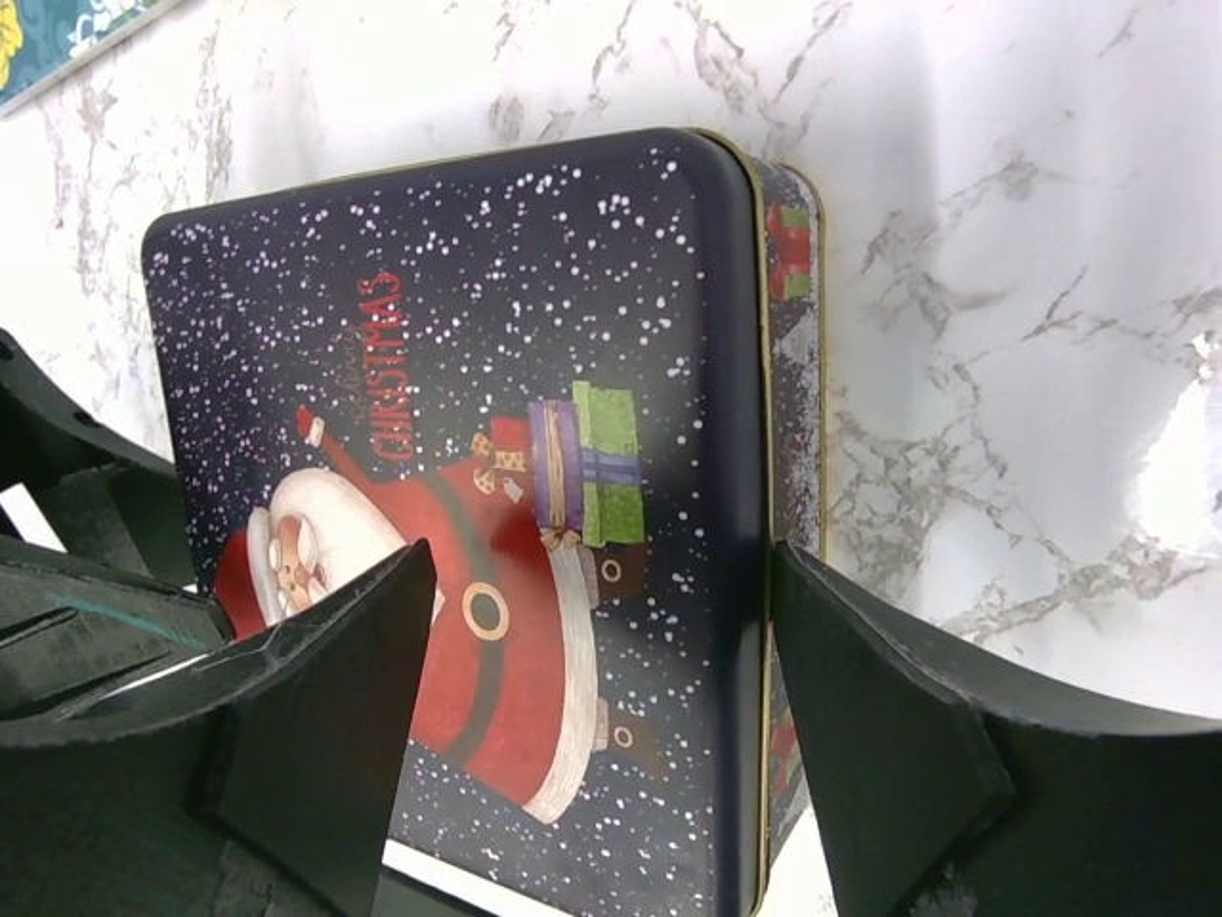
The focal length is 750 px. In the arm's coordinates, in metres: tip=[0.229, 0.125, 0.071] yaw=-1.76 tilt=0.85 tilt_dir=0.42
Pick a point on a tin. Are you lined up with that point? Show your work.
Tin: at (537, 362)
Going straight down, the gripper lands at: (597, 564)
Gap right in the image: about -0.010 m
Gap up in the image: about 0.040 m
Image right, in the arm's axes = (cos(yaw), sin(yaw)) = (cos(-1.76), sin(-1.76)) = (-0.188, -0.982)
Image up, in the arm's axes = (-sin(yaw), cos(yaw)) = (0.982, -0.188)
Move = gap right * image right + gap up * image up = -0.010 * (-0.188, -0.982) + 0.040 * (0.982, -0.188) = (0.041, 0.002) m
Target = tip + move = (0.229, 0.125) + (0.041, 0.002) = (0.270, 0.127) m
Length of the move = sqrt(0.041^2 + 0.002^2) = 0.041 m
Lined up (within 0.02 m)? 0.041 >= 0.02, so no
